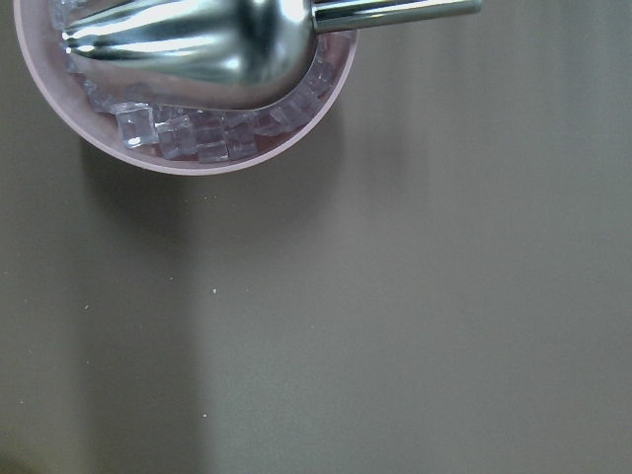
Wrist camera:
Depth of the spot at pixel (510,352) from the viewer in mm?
389 millimeters
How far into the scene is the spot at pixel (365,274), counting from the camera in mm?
377 millimeters
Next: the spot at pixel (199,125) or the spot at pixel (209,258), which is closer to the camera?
The spot at pixel (199,125)
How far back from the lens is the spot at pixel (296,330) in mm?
372 millimeters
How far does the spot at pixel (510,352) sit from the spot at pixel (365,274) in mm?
142 millimeters
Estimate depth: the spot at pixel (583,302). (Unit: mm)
395 millimeters
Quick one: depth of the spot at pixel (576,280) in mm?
395 millimeters
